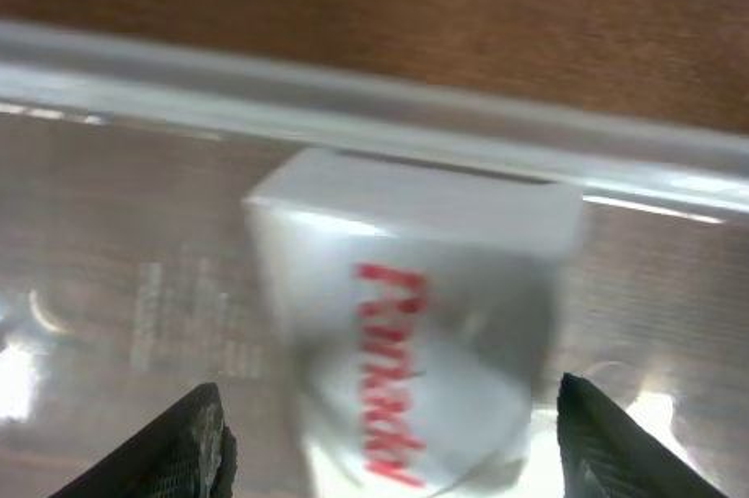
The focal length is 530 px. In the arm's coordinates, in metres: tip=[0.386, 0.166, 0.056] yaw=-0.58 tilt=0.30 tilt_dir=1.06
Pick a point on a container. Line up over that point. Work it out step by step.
Container: pixel (65, 150)
Going straight down, the gripper lands at: (374, 307)
Gap right in the image ≈ -0.092 m
Gap up in the image ≈ 0.046 m
Image right, in the arm's axes = (cos(yaw), sin(yaw)) = (cos(-0.58), sin(-0.58)) = (0.836, -0.548)
Image up, in the arm's axes = (-sin(yaw), cos(yaw)) = (0.548, 0.836)
Move = gap right * image right + gap up * image up = -0.092 * (0.836, -0.548) + 0.046 * (0.548, 0.836) = (-0.052, 0.089) m
New position = tip + move = (0.386, 0.166) + (-0.052, 0.089) = (0.334, 0.255) m
Length of the move = sqrt((-0.052)^2 + 0.089^2) = 0.103 m
Lined up before the move (within 0.02 m)? 0.103 >= 0.02, so no
